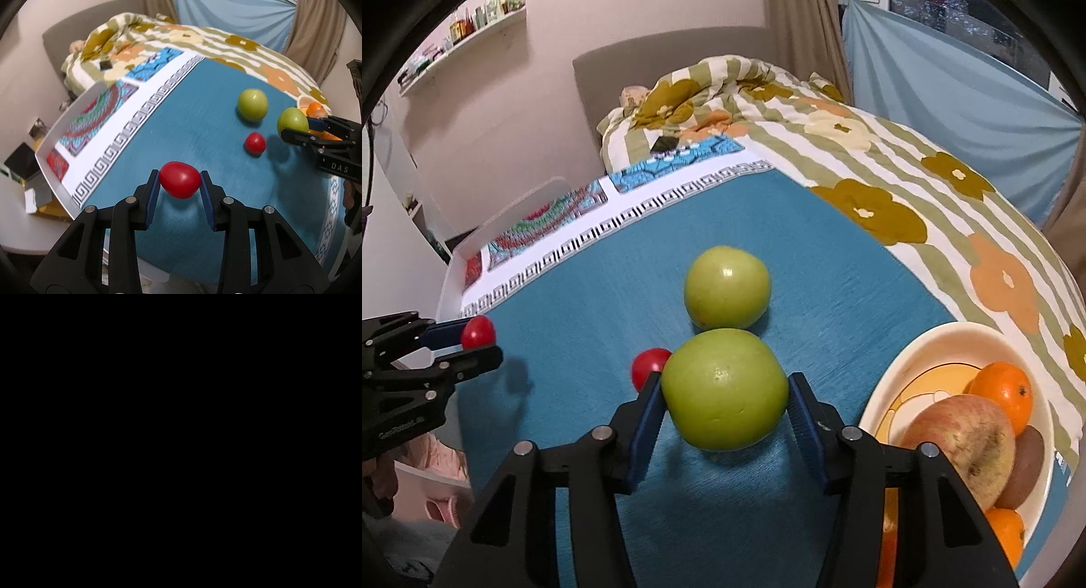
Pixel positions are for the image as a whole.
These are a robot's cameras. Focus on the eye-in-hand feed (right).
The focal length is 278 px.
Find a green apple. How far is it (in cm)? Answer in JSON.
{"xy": [725, 396], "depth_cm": 9.7}
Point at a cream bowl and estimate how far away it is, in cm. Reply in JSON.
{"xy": [928, 345], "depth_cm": 13.2}
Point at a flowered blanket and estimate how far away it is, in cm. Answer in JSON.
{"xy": [883, 149], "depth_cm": 69.3}
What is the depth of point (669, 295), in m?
0.210
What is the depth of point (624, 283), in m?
0.221
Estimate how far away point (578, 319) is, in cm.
20.5
